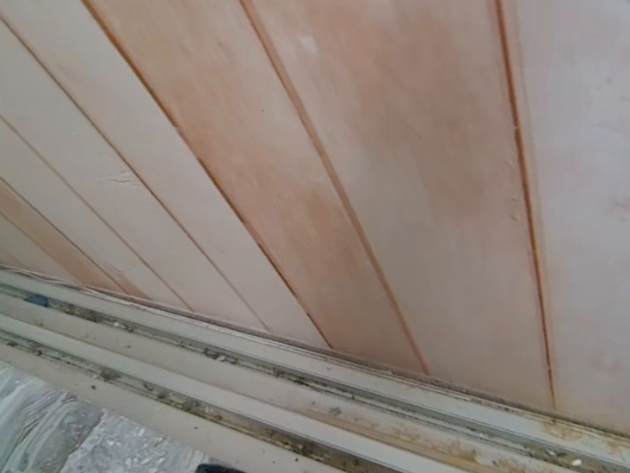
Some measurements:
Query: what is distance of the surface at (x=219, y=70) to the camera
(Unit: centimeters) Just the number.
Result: 19.9
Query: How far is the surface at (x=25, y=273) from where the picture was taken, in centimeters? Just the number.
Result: 53.3
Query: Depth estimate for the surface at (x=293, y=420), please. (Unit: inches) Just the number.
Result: 12.0
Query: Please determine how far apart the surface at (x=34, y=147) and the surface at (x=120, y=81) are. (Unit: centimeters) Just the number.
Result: 10.9
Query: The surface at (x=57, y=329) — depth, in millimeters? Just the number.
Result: 462
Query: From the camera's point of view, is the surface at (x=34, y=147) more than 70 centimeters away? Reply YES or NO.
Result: NO.
